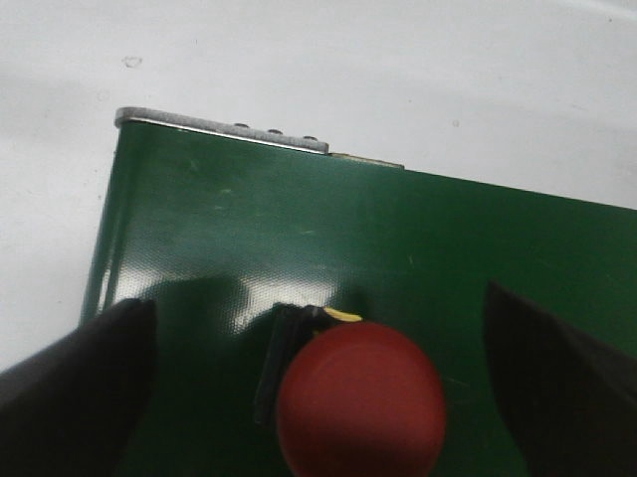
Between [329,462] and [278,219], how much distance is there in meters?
0.102

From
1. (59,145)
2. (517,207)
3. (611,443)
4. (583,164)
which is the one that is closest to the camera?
(611,443)

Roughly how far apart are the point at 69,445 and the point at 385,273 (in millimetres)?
133

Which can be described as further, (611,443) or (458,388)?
(458,388)

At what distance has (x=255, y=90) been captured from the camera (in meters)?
0.266

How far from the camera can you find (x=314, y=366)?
104 millimetres

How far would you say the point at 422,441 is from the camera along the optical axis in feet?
0.333

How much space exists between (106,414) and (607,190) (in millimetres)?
304

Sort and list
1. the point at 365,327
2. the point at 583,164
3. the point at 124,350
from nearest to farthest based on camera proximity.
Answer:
1. the point at 124,350
2. the point at 365,327
3. the point at 583,164

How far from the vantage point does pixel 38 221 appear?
0.764ft

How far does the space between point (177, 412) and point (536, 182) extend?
23.1 cm

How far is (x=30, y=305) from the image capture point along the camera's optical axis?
226 mm

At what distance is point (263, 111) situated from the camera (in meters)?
0.264

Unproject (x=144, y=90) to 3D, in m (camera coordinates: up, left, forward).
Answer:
(0.065, 0.090, 0.254)

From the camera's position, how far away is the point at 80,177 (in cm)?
24.0

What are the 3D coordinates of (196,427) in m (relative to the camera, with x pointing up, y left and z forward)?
(-0.072, 0.042, 0.168)

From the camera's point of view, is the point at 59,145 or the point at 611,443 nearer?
the point at 611,443

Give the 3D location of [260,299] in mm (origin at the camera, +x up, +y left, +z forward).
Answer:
(-31, 22, 179)

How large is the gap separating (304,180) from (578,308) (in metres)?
0.126

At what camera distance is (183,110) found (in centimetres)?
25.6

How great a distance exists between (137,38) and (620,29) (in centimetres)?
30.4

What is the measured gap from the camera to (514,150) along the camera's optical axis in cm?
29.1

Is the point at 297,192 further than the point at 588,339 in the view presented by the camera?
Yes
